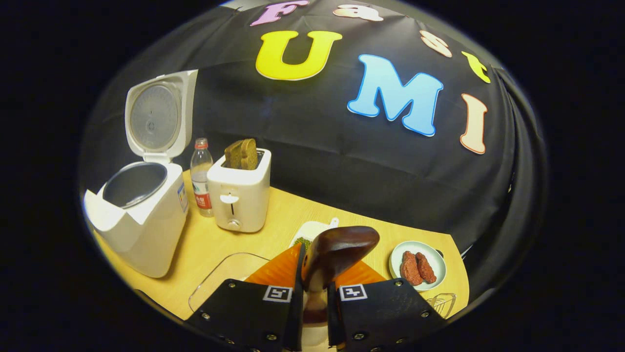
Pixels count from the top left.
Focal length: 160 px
Measure the straight-line distance from pixel x=427, y=89 to pixel x=344, y=116. (Unit: centimeters) Roughly is fine. Just the number.
37

in the picture how much farther away pixel x=427, y=89 is than pixel x=407, y=274
(Unit: centimeters) Roughly is fine. Just the number.
12

Distance between pixel x=334, y=167 and pixel x=309, y=192 please
(Unit: centimeters) Roughly is fine. Just the number.
15

Camera-to-pixel x=309, y=192 range? (Unit: centimeters) Roughly is fine. Just the number.
61

I'd like the distance from the camera to pixel x=334, y=167. (Unit: centimeters) Roughly is fine. Just the number.
55

How far does pixel x=297, y=252 lie from the point of view of this shot? (Unit: centimeters) Roughly is fine. Just the number.
12

Relative to the camera, is pixel x=312, y=290 farther off than pixel x=344, y=116? Answer yes or no.
No

